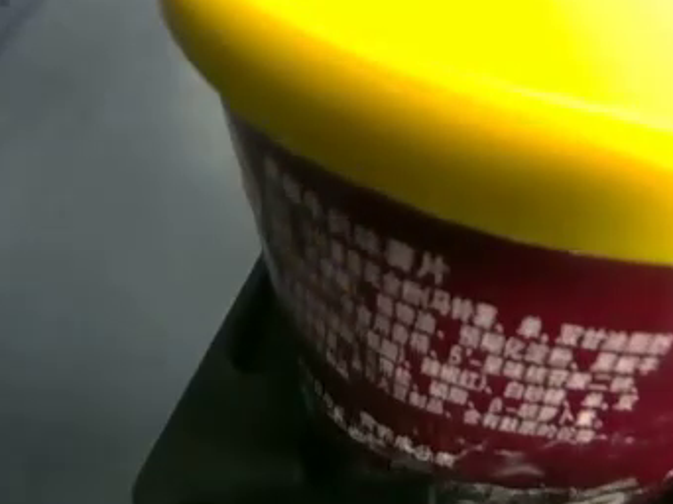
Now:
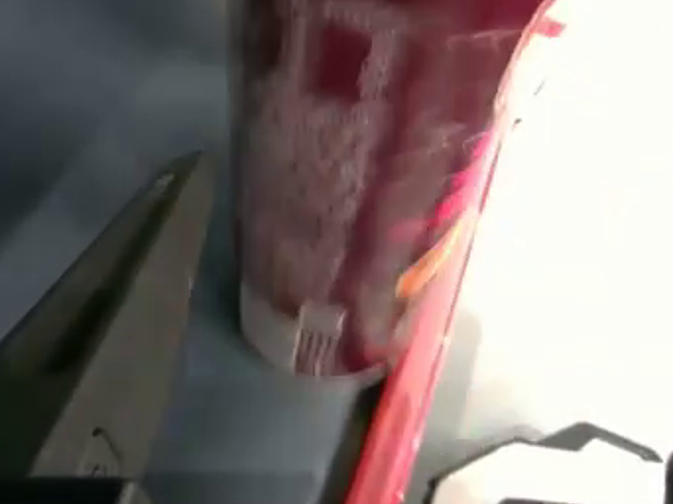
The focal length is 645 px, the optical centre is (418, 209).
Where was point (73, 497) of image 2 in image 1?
on the gripper
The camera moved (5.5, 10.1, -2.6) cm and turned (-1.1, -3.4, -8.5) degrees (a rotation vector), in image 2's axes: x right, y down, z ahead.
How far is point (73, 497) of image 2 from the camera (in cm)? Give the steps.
Same point in image 1: it moves with the camera, so can't triangulate
Depth by eye ≈ 6.3 cm
